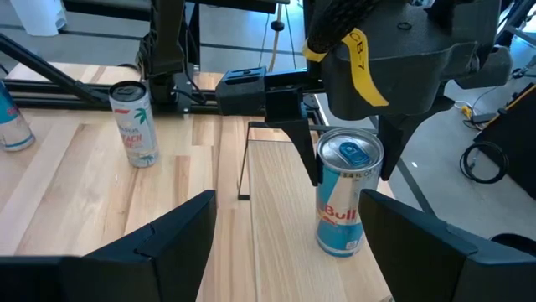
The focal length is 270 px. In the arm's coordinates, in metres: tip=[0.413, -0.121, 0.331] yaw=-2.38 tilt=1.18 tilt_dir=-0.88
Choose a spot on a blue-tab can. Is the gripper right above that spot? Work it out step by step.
Blue-tab can: at (350, 148)
Going straight down, the gripper lands: below the image
Offset right in the image ≈ 0.066 m
Offset up in the image ≈ 0.096 m
Image right, in the arm's axes = (cos(yaw), sin(yaw)) = (cos(-2.38), sin(-2.38)) = (-0.724, -0.690)
Image up, in the arm's axes = (-sin(yaw), cos(yaw)) = (0.690, -0.724)
Move = offset right · image right + offset up · image up = 0.066 · (-0.724, -0.690) + 0.096 · (0.690, -0.724) = (0.018, -0.115) m
Target = tip + move = (0.413, -0.121) + (0.018, -0.115) = (0.431, -0.236) m
Length of the move = √(0.018² + (-0.115)²) = 0.116 m
Lined up (within 0.02 m)? 0.116 ≥ 0.02, so no
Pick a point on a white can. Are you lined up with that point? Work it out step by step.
White can: at (129, 93)
Going straight down, the gripper lands: below the image
Offset right in the image ≈ -0.196 m
Offset up in the image ≈ 0.300 m
Image right, in the arm's axes = (cos(yaw), sin(yaw)) = (cos(-2.38), sin(-2.38)) = (-0.724, -0.690)
Image up, in the arm's axes = (-sin(yaw), cos(yaw)) = (0.690, -0.724)
Move = offset right · image right + offset up · image up = -0.196 · (-0.724, -0.690) + 0.300 · (0.690, -0.724) = (0.349, -0.082) m
Target = tip + move = (0.413, -0.121) + (0.349, -0.082) = (0.762, -0.203) m
Length of the move = √(0.349² + (-0.082)²) = 0.359 m
Lined up (within 0.02 m)? 0.359 ≥ 0.02, so no
